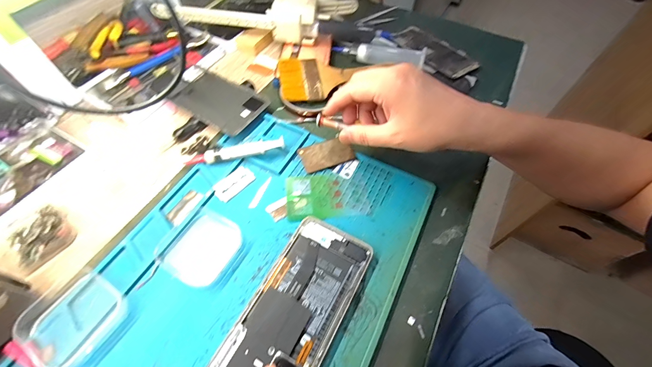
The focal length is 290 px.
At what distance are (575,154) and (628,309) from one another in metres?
1.098

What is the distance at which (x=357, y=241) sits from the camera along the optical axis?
276 mm

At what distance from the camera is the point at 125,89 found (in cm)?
40.0

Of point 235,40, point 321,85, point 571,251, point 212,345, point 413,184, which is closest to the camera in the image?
point 212,345

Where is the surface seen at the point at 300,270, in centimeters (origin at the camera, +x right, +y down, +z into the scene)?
(-2.3, 7.7, 26.0)

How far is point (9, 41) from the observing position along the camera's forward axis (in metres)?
0.305

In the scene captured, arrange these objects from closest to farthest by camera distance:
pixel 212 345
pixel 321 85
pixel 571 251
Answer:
1. pixel 212 345
2. pixel 321 85
3. pixel 571 251

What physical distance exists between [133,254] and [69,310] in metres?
0.060

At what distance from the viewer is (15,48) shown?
0.311 metres

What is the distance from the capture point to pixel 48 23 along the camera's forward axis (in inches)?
15.97

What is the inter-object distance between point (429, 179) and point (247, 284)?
8.57 inches

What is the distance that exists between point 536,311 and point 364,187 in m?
1.037

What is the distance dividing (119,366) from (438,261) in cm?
27.8

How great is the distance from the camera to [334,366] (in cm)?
22.8

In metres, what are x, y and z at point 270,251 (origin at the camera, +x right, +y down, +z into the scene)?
(-0.053, 0.065, 0.279)

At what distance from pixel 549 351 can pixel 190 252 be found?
544mm

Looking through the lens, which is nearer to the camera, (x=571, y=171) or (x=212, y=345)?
(x=212, y=345)

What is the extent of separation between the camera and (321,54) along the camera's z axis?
17.60 inches

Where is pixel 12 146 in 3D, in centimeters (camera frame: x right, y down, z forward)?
(-36.3, -4.2, 33.9)

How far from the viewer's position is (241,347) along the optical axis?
227 mm

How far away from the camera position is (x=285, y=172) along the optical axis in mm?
329

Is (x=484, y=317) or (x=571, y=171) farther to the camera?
(x=484, y=317)

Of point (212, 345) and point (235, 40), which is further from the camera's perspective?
point (235, 40)
